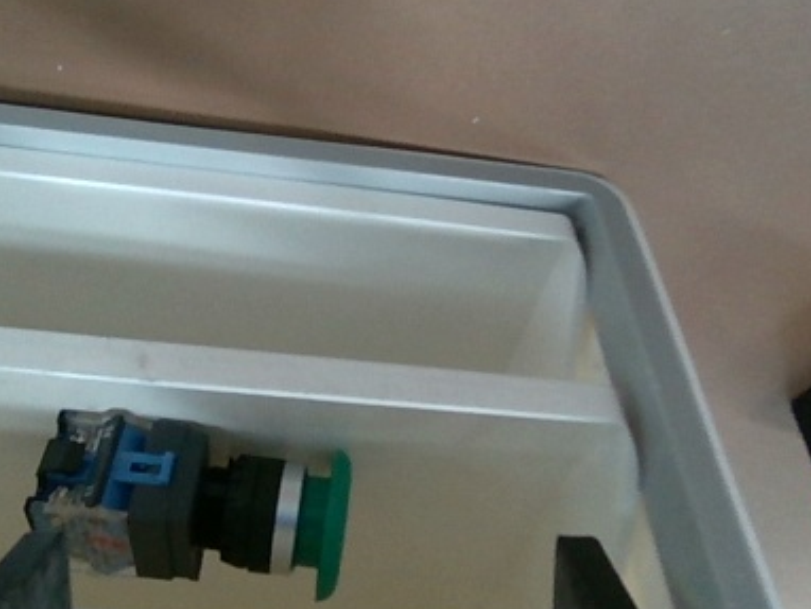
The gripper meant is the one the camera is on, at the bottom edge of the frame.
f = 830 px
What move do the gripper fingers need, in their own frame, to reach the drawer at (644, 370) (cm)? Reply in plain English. 8 centimeters right, 3 centimeters up and 5 centimeters forward, relative to the hand.
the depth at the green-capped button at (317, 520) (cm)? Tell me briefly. 21 centimeters, roughly.
